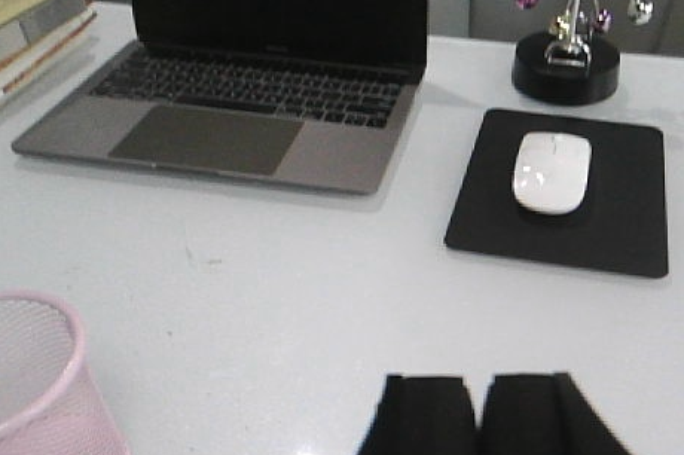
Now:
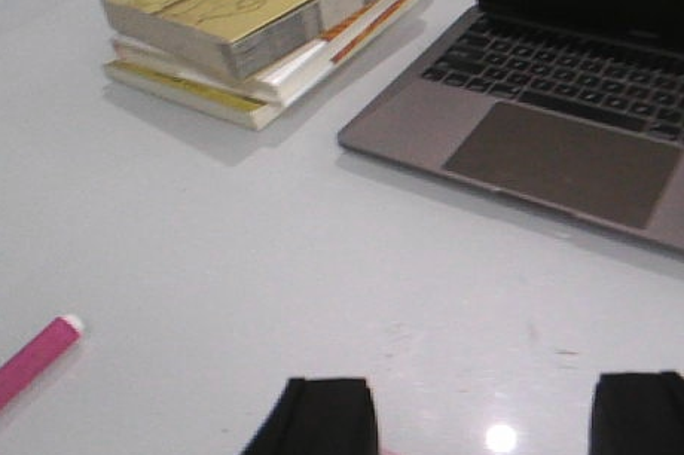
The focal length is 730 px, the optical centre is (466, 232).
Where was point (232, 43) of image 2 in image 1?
out of view
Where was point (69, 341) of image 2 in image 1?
out of view
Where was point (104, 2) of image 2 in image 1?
out of view
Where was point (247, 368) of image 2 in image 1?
out of view
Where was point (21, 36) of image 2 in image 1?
out of view
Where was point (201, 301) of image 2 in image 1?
out of view
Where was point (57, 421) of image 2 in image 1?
out of view
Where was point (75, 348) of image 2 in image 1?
out of view
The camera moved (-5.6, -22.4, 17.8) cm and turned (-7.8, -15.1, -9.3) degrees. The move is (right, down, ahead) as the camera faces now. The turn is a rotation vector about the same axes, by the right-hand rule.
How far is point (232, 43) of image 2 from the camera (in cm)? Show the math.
Same point in image 1: out of view, so can't triangulate
Depth by eye ≈ 48.0 cm
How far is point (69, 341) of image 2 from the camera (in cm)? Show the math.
Same point in image 1: out of view, so can't triangulate
Depth by eye ≈ 38.6 cm
